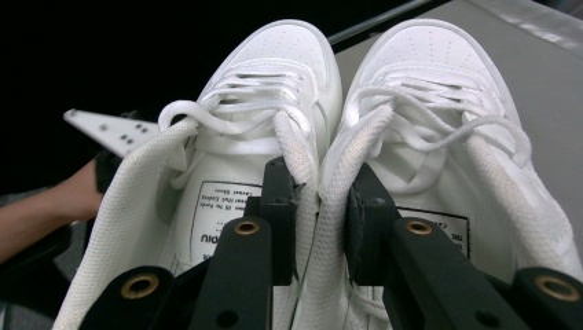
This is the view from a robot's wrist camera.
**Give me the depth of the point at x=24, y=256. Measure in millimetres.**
388

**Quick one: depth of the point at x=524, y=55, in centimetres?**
35.5

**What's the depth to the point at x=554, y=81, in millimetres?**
329

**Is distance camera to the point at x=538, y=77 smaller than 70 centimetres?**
yep

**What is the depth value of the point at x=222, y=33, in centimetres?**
60.4

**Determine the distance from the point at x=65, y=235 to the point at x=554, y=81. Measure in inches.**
25.0

